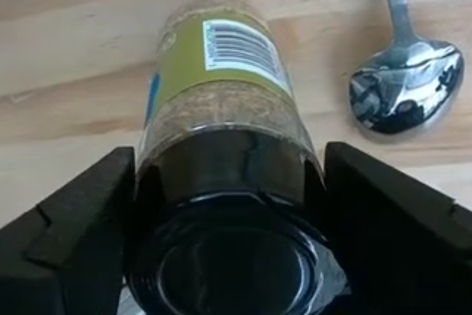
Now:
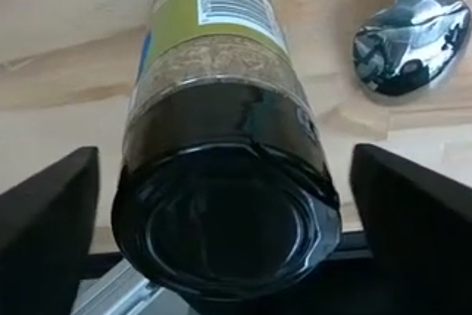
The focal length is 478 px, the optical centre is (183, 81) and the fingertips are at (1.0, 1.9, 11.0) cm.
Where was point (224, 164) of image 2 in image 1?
[232, 212]
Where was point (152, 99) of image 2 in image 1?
[162, 144]
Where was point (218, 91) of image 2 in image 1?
[226, 138]
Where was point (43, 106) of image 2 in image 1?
[45, 138]
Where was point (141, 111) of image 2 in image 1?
[152, 155]
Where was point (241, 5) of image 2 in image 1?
[247, 49]
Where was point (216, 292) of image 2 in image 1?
out of view
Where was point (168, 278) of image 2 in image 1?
out of view
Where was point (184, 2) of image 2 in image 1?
[191, 45]
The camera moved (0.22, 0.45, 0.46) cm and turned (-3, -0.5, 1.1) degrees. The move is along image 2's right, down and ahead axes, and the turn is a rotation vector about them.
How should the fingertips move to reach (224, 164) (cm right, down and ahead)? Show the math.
Same point in image 1: (232, 212)
Lens distortion: small
Corrected for the turn = (232, 212) rotated by (3, 0.5, -1.1) degrees = (238, 185)
Parallax in y = 185 - 164 = 21 px
Pixels from centre = 185 - 81 = 104 px
Depth = (focal length * move down - pixels from centre * move ahead) / parallax = (478 * 0.45 - 104 * 0.46) / 21 = (215.1 - 47.84) / 21 = 167.26 / 21 = 8.0 cm
Right of the camera = (x - centre x) * depth / focal length = (224 - 183) * 8.0 / 478 = 0.7 cm
Down from the camera = (y - centre y) * depth / focal length = (164 - 81) * 8.0 / 478 = 1.4 cm
From the fingertips = (right, down, depth) - fingertips = (0.7, 1.4, 8.0) - (1.0, 1.9, 11.0) = (-0.3, -0.5, -3.0) cm
Between the fingers? maybe
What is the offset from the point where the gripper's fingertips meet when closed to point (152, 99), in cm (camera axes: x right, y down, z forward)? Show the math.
Same point in image 1: (162, 144)
Lens distortion: small
Corrected for the turn = (162, 144) rotated by (3, 0.5, -1.1) degrees = (167, 119)
Parallax in y = 119 - 99 = 20 px
Pixels from centre = 119 - 81 = 38 px
Depth = (focal length * move down - pixels from centre * move ahead) / parallax = (478 * 0.45 - 38 * 0.46) / 20 = (215.1 - 17.48) / 20 = 197.62 / 20 = 9.9 cm
Right of the camera = (x - centre x) * depth / focal length = (152 - 183) * 9.9 / 478 = -0.6 cm
Down from the camera = (y - centre y) * depth / focal length = (99 - 81) * 9.9 / 478 = 0.4 cm
From the fingertips = (right, down, depth) - fingertips = (-0.6, 0.4, 9.9) - (1.0, 1.9, 11.0) = (-1.6, -1.5, -1.1) cm
Between the fingers? no
